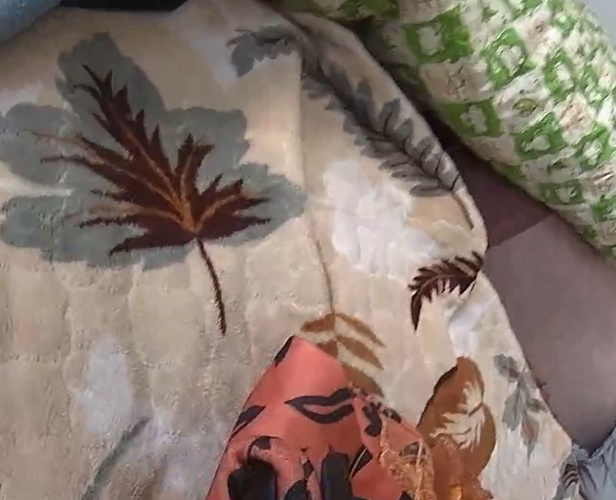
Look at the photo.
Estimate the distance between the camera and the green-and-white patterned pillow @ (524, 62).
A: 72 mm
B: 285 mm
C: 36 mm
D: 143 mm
B: 285 mm
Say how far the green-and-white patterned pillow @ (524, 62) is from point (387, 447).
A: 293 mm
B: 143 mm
A: 293 mm
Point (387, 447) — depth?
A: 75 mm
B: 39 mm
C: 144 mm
C: 144 mm
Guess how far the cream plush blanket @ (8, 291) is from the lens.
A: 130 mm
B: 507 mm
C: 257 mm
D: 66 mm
A: 130 mm
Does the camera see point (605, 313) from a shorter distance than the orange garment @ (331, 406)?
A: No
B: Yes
A: No
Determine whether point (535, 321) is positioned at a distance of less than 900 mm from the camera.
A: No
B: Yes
B: Yes
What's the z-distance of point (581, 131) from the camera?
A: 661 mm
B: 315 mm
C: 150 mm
B: 315 mm
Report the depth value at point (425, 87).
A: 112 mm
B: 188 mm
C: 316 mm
C: 316 mm
